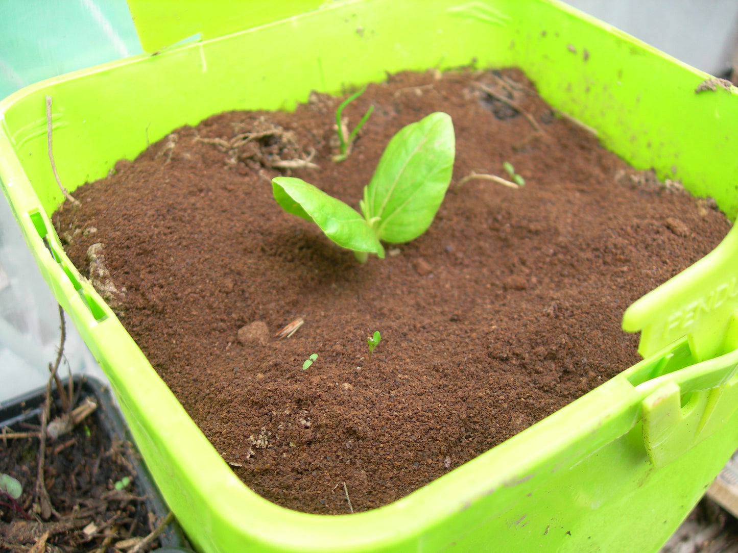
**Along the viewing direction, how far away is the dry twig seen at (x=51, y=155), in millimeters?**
177 mm

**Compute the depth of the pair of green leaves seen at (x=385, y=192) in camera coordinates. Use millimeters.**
192 mm

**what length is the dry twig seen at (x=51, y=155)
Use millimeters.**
27 mm

